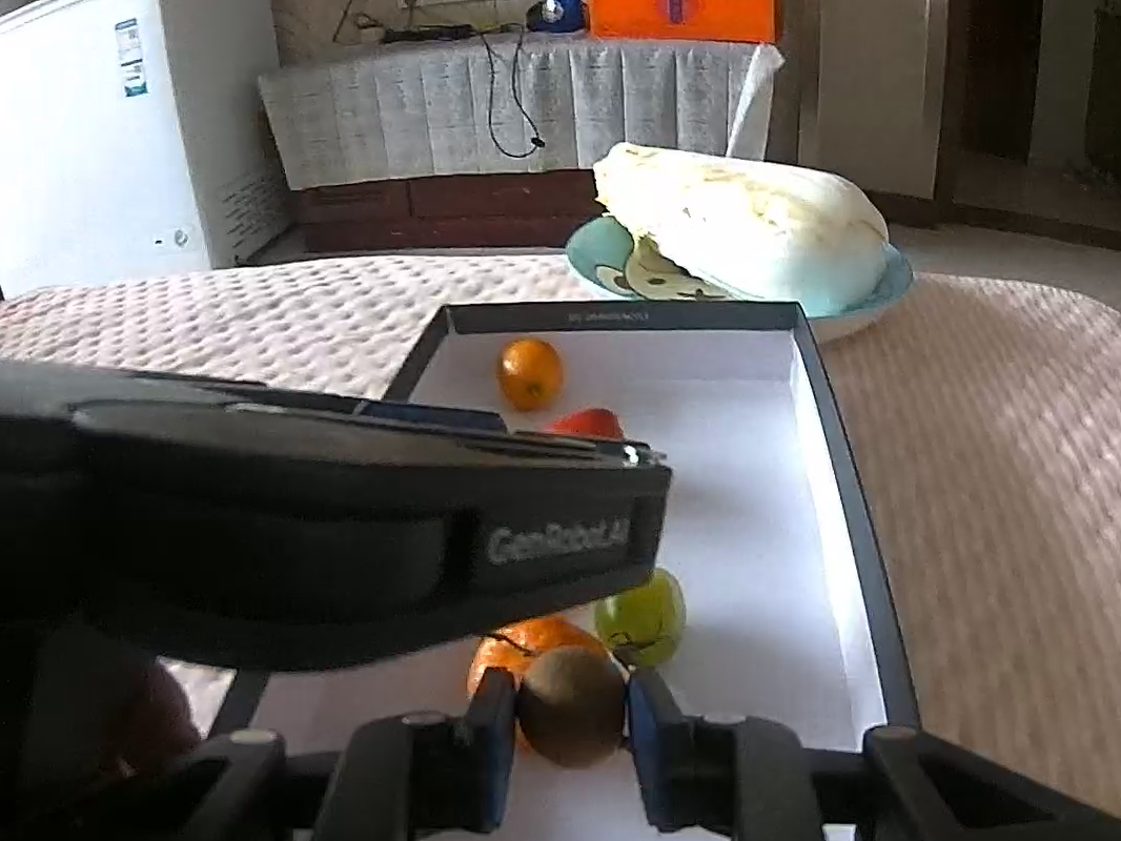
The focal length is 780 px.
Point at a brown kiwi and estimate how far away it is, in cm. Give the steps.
Location: (574, 690)
Edges: (567, 766), (574, 646)
Apparent span = √((574 - 567)² + (766 - 646)²) = 120 px
True span ≈ 2.2 cm
Depth = focal length × true span / apparent span = 780 × 2.2 / 120 = 14.3 cm
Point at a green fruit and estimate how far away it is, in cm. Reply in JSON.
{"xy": [638, 623], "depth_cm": 22.6}
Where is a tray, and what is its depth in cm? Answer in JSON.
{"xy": [767, 542], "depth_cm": 28.5}
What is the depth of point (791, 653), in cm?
24.2
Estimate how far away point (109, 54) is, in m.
1.400
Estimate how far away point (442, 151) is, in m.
1.717
